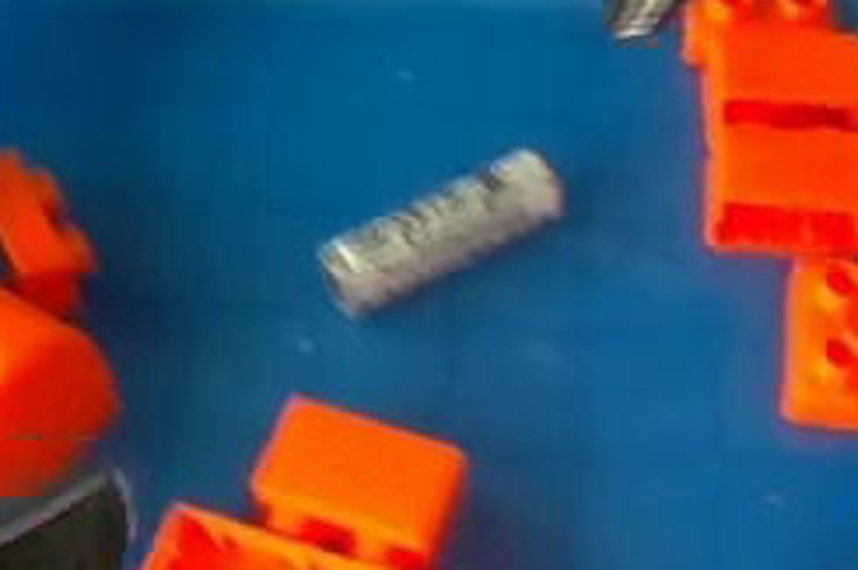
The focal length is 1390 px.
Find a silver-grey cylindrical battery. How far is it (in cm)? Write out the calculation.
Location: (471, 215)
Edges: (331, 285), (555, 177)
Size in the image = √((555 - 331)² + (285 - 177)²) = 249 px
Actual size ≈ 4.6 cm
Depth = focal length · actual size / size in the image = 1390 · 4.6 / 249 = 25.7 cm
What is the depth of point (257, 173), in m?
0.268
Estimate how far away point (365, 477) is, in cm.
21.9
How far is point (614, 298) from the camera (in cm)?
25.1
